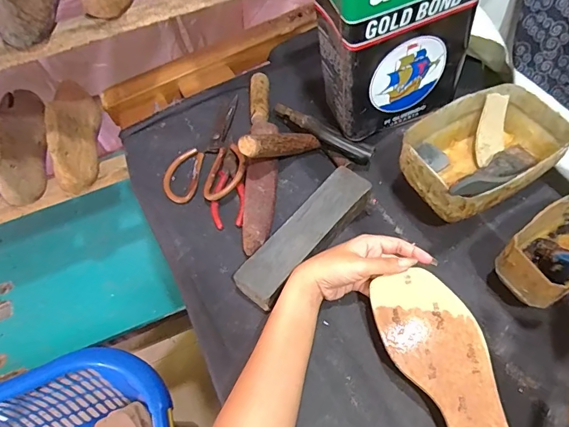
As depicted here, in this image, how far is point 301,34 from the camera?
2.389ft

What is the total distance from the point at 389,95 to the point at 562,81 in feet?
0.99

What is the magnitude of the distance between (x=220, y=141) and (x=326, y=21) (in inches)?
8.40

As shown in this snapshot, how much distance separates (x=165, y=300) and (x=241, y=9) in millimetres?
659

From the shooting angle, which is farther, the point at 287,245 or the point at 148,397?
the point at 148,397

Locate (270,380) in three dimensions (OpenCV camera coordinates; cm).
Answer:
(-1.2, 15.4, 37.4)

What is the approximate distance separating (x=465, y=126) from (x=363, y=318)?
0.954 feet

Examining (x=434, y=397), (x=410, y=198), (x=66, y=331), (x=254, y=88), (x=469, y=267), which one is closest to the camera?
(x=434, y=397)

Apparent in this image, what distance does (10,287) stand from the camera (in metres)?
0.83

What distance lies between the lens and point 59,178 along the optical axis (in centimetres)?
59.2

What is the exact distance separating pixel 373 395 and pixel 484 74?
60.5 cm

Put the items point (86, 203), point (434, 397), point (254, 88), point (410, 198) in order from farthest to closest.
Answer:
1. point (86, 203)
2. point (254, 88)
3. point (410, 198)
4. point (434, 397)

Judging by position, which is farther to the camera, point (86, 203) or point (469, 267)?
point (86, 203)

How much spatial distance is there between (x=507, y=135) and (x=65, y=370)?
779mm

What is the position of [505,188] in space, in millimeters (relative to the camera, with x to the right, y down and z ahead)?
(242, -26, 440)

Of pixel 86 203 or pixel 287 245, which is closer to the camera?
pixel 287 245

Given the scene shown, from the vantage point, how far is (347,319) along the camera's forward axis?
446 mm

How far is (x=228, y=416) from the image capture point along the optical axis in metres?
0.36

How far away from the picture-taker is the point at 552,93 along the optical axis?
24.75 inches

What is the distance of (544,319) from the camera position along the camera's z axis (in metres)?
0.43

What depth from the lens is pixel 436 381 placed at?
364mm

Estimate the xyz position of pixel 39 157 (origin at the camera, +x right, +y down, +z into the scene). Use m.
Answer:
(-0.364, -0.082, 0.643)

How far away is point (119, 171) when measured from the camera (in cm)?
63.8
